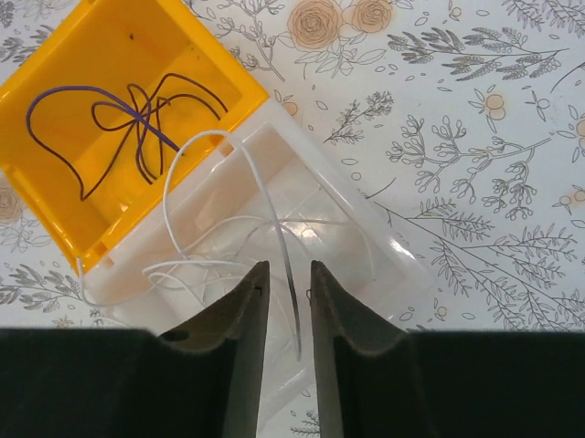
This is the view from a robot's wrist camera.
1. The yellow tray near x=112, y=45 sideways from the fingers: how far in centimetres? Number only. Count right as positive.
-11.4
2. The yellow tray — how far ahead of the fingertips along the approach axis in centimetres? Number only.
15.1
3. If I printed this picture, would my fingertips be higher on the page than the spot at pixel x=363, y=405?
yes
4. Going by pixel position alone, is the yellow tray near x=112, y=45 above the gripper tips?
yes
